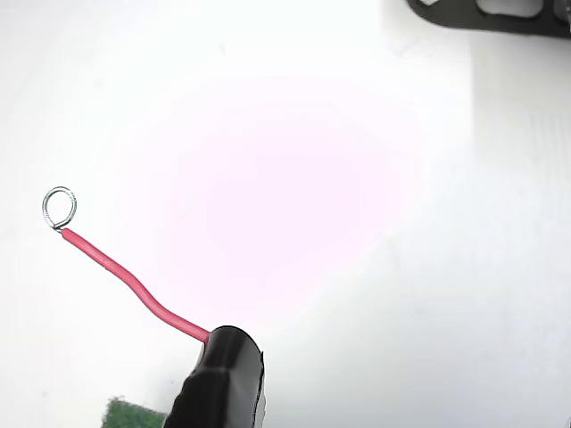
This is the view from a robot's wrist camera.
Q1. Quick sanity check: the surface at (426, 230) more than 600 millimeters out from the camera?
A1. no

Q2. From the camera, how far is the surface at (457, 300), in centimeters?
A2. The depth is 25.6 centimeters.

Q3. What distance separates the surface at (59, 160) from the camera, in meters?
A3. Roughly 0.339 meters.

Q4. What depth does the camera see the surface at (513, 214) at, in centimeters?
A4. Somewhere near 26.9 centimeters.

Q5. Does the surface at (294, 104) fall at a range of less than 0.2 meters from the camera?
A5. no

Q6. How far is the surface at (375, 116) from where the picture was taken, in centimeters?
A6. Approximately 31.0 centimeters.

